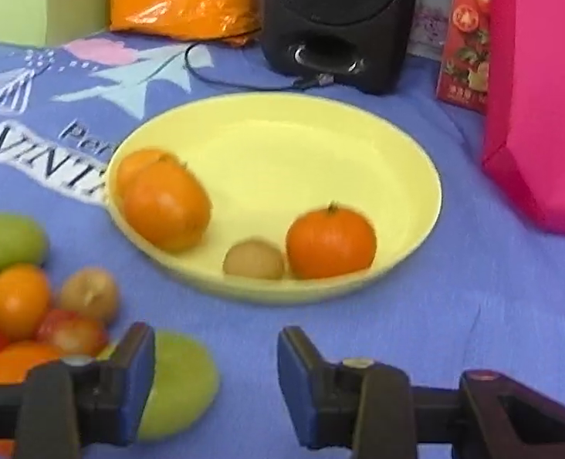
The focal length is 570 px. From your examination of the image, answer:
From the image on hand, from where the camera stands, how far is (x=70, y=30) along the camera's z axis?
500 mm

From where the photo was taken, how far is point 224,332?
242mm

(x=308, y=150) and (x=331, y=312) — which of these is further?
(x=308, y=150)

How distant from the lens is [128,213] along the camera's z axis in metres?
0.269

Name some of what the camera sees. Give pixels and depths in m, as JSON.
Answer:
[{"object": "small yellow-green fruit", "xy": [253, 260], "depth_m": 0.254}, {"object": "yellow plate", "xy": [285, 136], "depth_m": 0.377}, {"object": "green fruit", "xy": [183, 390], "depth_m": 0.184}]

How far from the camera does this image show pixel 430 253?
0.966ft

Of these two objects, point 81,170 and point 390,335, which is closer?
point 390,335

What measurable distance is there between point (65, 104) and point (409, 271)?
27.0 cm

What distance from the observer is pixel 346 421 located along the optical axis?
3.81 inches

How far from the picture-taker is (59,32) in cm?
48.8

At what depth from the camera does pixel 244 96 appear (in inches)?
14.97

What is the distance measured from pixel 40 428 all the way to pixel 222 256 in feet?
0.686

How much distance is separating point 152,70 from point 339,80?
0.155 meters

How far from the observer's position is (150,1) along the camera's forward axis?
0.494 meters

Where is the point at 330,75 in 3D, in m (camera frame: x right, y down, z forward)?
(0.040, -0.122, 0.445)

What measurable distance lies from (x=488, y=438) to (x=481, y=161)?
311 mm

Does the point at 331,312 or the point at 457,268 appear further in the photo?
the point at 457,268

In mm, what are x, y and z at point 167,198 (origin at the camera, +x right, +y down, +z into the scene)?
(-52, -14, 259)
